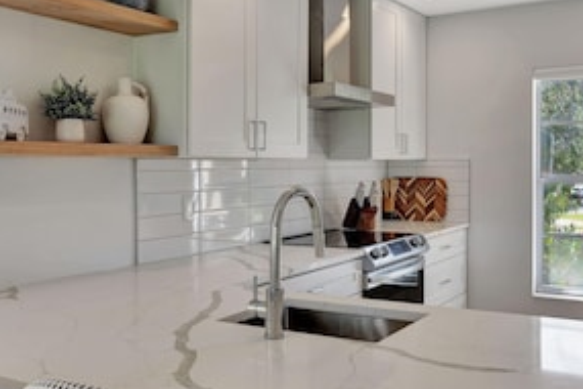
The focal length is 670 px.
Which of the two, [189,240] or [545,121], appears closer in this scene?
[189,240]

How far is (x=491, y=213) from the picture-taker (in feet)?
14.6

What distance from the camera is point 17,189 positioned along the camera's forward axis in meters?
2.41

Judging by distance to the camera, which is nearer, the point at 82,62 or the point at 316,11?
the point at 82,62

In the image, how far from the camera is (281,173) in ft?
12.5

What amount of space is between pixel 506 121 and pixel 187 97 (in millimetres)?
2498

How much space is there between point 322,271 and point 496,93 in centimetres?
215

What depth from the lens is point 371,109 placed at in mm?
4051

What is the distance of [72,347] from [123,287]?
778 mm

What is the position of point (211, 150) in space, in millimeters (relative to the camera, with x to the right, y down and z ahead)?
(-328, -184, 2823)

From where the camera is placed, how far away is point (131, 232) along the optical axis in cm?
286

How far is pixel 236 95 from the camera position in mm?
2967

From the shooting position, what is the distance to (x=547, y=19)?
13.9 ft

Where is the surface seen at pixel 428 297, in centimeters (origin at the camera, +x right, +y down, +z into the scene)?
(81, 61, 393)

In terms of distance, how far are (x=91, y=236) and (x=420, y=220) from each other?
2.61 m

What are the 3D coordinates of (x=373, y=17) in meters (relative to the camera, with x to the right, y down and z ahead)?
(0.49, -1.06, 4.00)

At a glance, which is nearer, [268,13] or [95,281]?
[95,281]

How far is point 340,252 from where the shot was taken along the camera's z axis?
3.25 meters

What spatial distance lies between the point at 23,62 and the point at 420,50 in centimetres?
291

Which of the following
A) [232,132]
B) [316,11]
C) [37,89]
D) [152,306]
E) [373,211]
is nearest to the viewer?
[152,306]

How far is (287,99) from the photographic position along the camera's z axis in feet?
10.9

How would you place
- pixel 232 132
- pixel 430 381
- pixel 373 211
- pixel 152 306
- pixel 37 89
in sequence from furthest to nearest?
1. pixel 373 211
2. pixel 232 132
3. pixel 37 89
4. pixel 152 306
5. pixel 430 381

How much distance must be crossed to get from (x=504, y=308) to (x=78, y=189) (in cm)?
296
